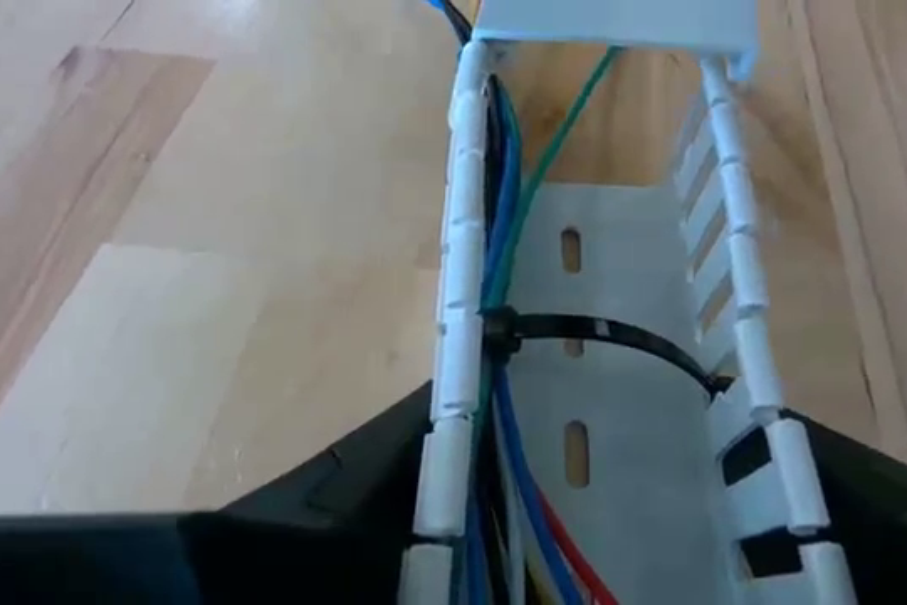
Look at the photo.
In image space, the end effector points at the black ziptie at (625, 335) after moving up.
The lateral offset of the black ziptie at (625, 335) from the gripper fingertips is 1 cm to the right.
The distance from the camera to the black ziptie at (625, 335) comes out to 11 cm.
